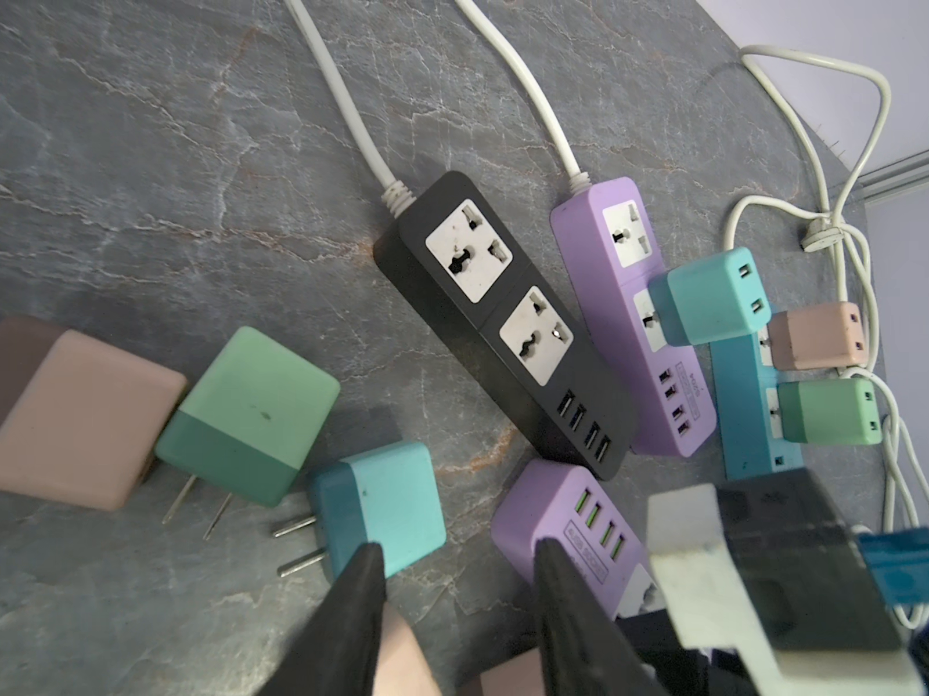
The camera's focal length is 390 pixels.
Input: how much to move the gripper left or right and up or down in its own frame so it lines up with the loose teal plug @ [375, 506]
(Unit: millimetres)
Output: Left by 27 mm; down by 27 mm
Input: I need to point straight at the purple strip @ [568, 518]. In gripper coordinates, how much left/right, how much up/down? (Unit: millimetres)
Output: Right by 55 mm; down by 61 mm
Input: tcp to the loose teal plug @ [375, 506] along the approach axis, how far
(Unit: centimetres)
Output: About 4 cm
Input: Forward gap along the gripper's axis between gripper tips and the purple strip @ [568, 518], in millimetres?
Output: About 65 mm
